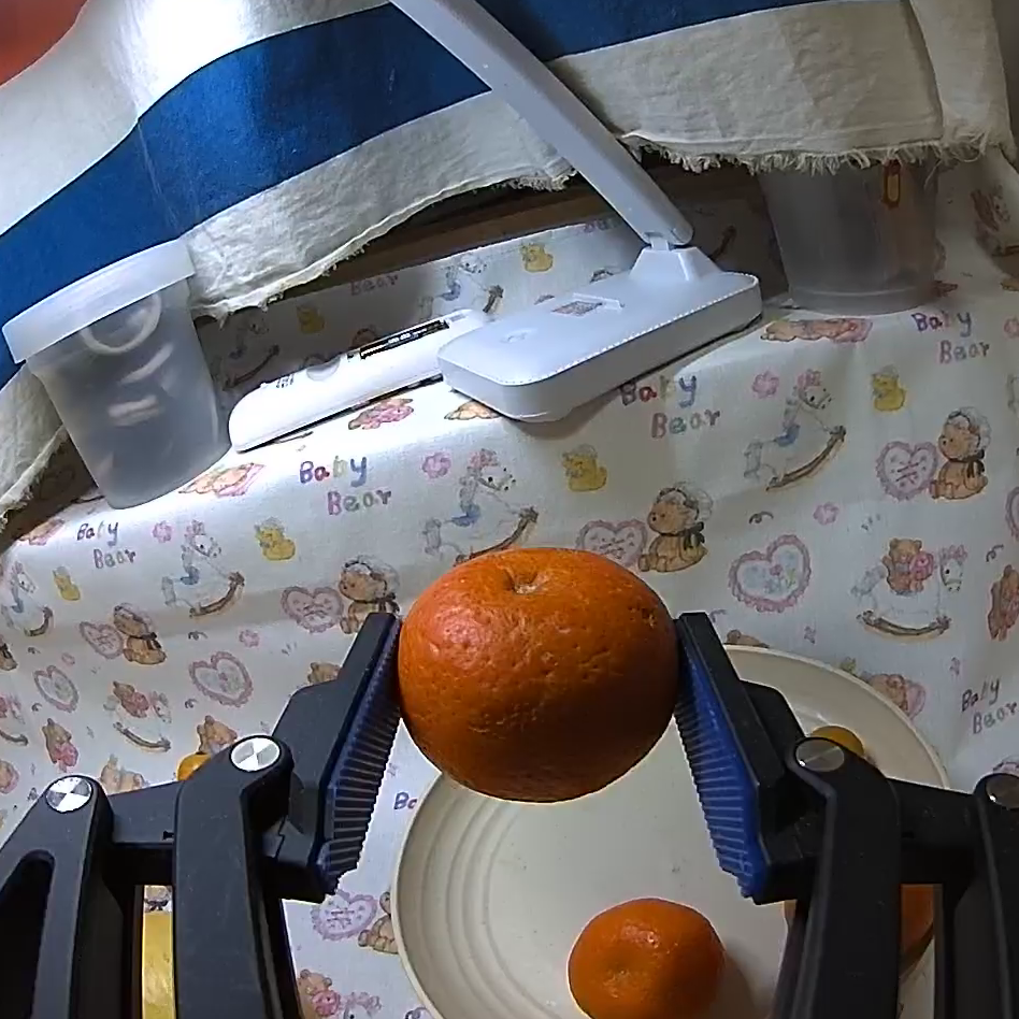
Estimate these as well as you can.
To stretch a string straight from the camera to one object, which needs the shorter string, the white desk lamp or the orange at <540, 670>?
the orange
Sweeping your gaze down the frame from its upper edge, which would you notice first, the orange at <540, 670> or the white desk lamp?
the white desk lamp
In a depth visualization where nearer surfaces are drawn brighter, which would appear brighter, the white desk lamp or the orange at <540, 670>?
the orange
